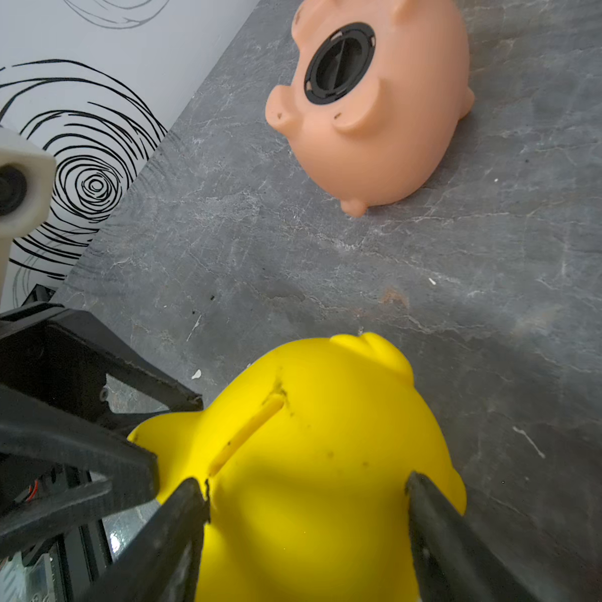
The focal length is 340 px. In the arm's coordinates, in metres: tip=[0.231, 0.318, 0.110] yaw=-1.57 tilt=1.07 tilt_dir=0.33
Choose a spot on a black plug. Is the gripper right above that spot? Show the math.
Black plug: at (339, 62)
Going straight down, the gripper lands at: (304, 492)
Offset right in the picture: about 0.019 m
Offset up in the picture: about 0.192 m
Picture right, in the arm's axes = (cos(yaw), sin(yaw)) = (cos(-1.57), sin(-1.57)) = (0.001, -1.000)
Picture up, in the arm's axes = (-sin(yaw), cos(yaw)) = (1.000, 0.001)
Move = offset right * picture right + offset up * picture up = 0.019 * (0.001, -1.000) + 0.192 * (1.000, 0.001) = (0.192, -0.019) m
New position = tip + move = (0.231, 0.318) + (0.192, -0.019) = (0.423, 0.299) m
Distance to move = sqrt(0.192^2 + (-0.019)^2) = 0.193 m
Lined up (within 0.02 m)? 0.193 >= 0.02, so no
